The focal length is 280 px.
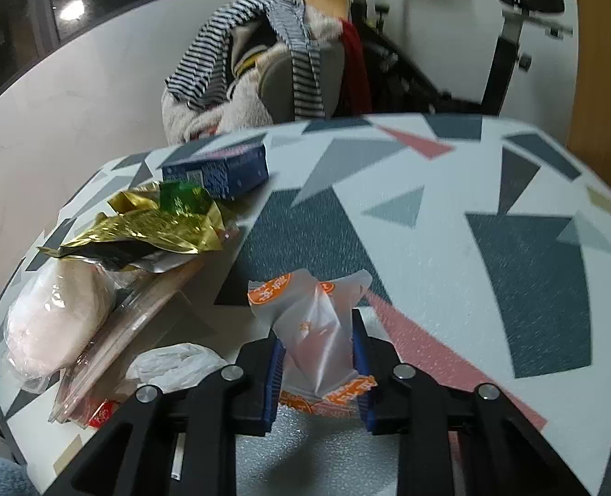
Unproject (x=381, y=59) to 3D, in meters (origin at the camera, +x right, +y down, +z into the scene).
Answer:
(0.261, -0.670, 0.813)

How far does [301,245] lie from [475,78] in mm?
1080

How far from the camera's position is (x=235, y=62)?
63.1 cm

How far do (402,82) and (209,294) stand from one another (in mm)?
995

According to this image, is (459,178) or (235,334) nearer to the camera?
(235,334)

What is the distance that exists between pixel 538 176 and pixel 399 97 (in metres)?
0.817

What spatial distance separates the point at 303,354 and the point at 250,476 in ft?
0.268

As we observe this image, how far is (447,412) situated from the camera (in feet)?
0.204

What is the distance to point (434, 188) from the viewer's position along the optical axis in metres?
0.236

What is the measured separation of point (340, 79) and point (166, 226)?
0.744 m

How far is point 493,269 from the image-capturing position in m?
0.159

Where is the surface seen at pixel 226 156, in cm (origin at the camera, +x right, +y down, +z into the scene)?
(-7.4, -8.5, 24.6)

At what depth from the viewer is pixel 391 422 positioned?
6.3cm

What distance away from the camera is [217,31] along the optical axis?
24.30 inches

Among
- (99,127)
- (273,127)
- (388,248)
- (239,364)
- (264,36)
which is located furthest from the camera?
(99,127)

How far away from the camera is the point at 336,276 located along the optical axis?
186mm

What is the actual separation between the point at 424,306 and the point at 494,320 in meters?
0.045

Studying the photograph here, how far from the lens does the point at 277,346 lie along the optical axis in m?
0.091

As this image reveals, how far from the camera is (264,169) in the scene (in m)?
0.295

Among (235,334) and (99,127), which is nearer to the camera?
(235,334)

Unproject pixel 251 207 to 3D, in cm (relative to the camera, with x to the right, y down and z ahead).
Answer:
(-5.2, -3.9, 27.1)

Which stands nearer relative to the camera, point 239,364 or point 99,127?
point 239,364

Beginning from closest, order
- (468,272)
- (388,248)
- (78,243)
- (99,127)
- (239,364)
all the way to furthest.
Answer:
(239,364) < (78,243) < (468,272) < (388,248) < (99,127)
